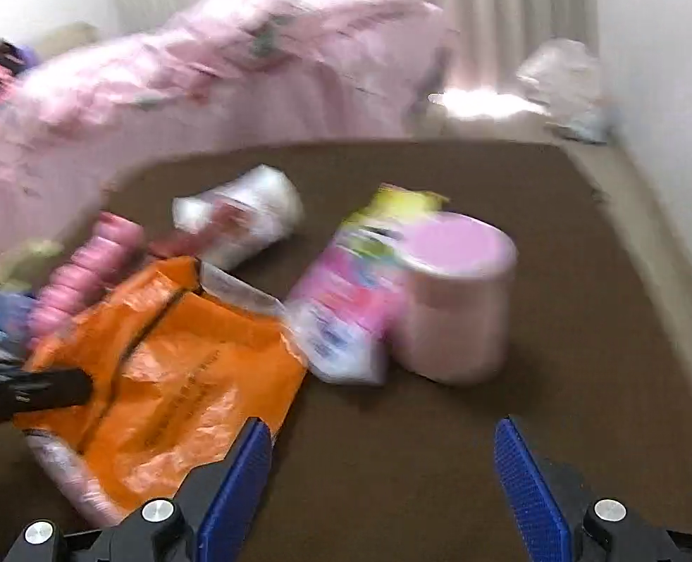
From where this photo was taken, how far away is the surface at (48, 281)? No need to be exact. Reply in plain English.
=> About 349 mm from the camera.
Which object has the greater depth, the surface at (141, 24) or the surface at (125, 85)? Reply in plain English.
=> The surface at (141, 24) is farther.
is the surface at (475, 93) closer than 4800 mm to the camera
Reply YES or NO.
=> YES
